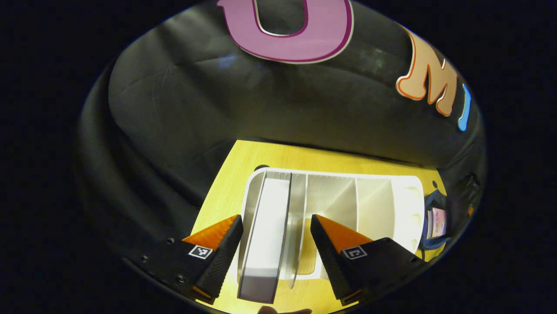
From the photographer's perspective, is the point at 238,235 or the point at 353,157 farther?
the point at 353,157

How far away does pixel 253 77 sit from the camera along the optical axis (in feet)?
0.862

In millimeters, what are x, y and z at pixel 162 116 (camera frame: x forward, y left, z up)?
(296, 352, 147)

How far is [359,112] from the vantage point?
284 millimetres

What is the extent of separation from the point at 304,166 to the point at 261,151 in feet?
0.517

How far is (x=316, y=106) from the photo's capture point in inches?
12.13

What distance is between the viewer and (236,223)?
12.2 centimetres

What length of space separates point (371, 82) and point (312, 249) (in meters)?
0.441

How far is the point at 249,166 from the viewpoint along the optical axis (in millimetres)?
424

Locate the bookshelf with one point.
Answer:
(370, 192)

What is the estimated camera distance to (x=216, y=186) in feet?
1.196

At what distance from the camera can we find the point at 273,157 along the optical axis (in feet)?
1.496

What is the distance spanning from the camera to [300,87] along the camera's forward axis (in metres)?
0.268

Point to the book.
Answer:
(266, 226)

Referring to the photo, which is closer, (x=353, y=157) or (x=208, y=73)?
(x=208, y=73)

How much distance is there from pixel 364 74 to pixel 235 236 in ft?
1.177

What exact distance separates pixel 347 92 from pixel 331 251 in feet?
1.034

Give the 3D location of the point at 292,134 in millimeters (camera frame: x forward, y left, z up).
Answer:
(415, -43, 82)

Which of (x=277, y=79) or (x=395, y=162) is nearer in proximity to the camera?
(x=277, y=79)
